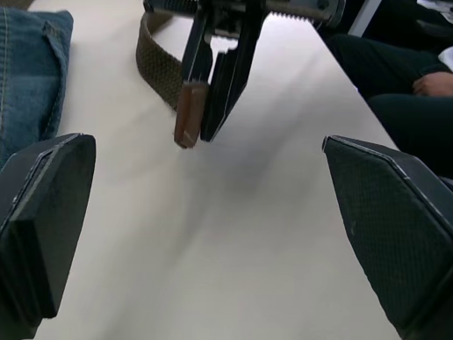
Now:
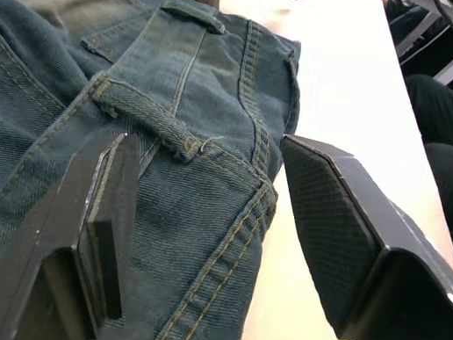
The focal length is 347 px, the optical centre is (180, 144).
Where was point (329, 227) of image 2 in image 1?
on the gripper
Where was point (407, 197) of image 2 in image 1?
hidden
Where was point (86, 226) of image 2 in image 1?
on the gripper
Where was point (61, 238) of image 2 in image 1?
on the gripper
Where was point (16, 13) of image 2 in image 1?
out of view
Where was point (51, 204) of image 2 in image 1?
on the gripper
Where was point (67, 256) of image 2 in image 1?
on the gripper
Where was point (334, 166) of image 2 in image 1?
on the gripper
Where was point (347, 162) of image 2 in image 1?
on the gripper
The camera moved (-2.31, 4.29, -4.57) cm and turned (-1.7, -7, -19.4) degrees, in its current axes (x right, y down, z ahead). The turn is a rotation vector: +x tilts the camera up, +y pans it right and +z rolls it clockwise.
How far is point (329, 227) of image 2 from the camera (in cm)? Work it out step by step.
Match in image 1: it moves with the camera, so can't triangulate
Depth ≈ 7.0 cm
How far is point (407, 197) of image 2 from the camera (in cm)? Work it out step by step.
Match in image 1: hidden, so can't triangulate
Depth ≈ 26.0 cm
